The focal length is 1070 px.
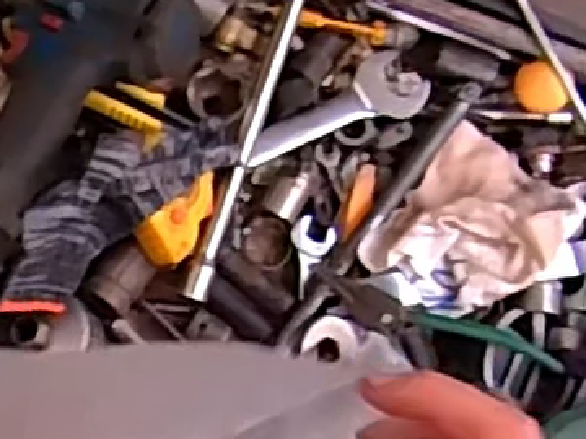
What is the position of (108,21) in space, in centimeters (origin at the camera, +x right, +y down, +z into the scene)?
(-11.4, -12.2, 65.5)

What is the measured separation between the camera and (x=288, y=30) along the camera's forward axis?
72.4 cm

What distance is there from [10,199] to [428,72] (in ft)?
1.022

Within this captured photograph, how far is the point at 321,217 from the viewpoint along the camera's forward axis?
0.735 m

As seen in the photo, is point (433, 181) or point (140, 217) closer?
point (140, 217)

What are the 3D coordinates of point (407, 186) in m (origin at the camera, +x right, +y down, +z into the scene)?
(0.077, -0.022, 0.729)

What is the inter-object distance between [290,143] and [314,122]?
0.023 m

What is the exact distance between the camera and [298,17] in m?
0.728

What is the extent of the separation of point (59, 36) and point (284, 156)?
0.176 meters

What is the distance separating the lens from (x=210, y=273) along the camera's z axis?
68.4 cm

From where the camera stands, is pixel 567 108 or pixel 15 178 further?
pixel 567 108

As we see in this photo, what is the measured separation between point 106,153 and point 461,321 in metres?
0.249

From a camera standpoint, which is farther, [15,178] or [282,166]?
[282,166]

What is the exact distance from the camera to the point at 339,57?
2.488 ft

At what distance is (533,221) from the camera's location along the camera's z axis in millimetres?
723

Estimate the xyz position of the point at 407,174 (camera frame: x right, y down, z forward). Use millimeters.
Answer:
(77, -30, 730)

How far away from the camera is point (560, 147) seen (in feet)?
2.513

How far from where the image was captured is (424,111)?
2.448 feet

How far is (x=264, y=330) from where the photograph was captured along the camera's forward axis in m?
0.697

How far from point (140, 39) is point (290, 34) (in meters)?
0.123

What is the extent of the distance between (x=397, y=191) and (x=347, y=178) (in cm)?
3.6
